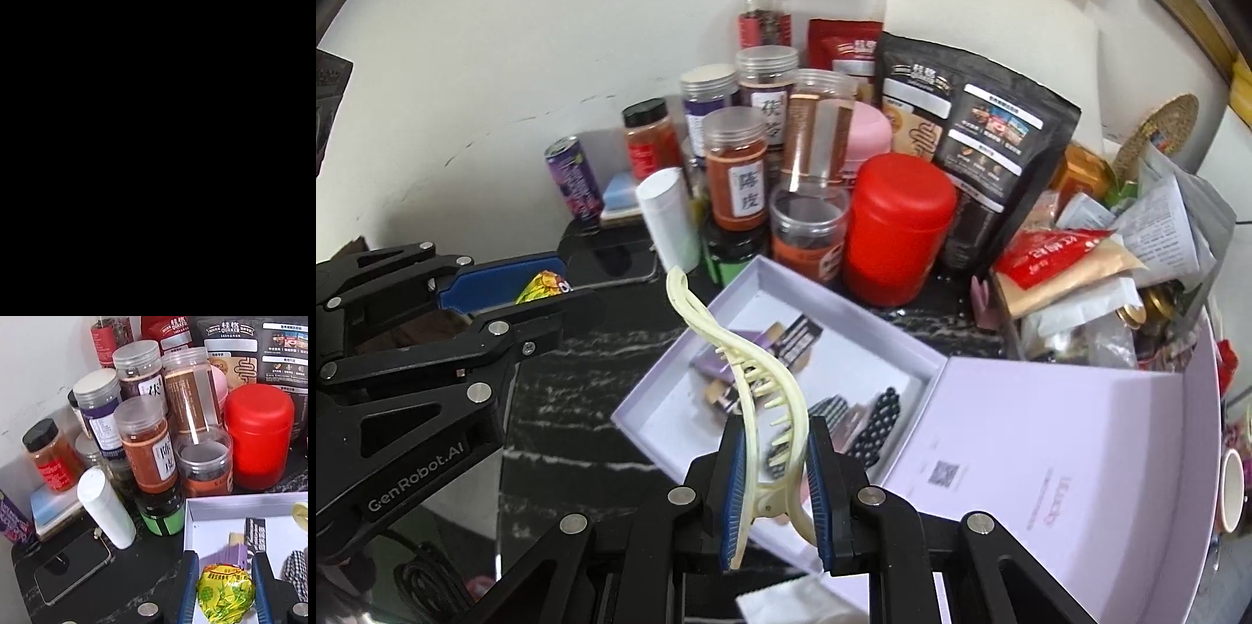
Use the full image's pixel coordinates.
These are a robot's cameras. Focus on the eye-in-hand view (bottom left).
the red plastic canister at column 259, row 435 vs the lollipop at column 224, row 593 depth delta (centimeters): 23.6
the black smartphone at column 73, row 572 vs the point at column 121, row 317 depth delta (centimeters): 6.5
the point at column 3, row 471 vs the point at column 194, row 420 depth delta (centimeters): 9.2
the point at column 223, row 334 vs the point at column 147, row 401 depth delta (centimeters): 6.2
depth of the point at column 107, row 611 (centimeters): 34.2
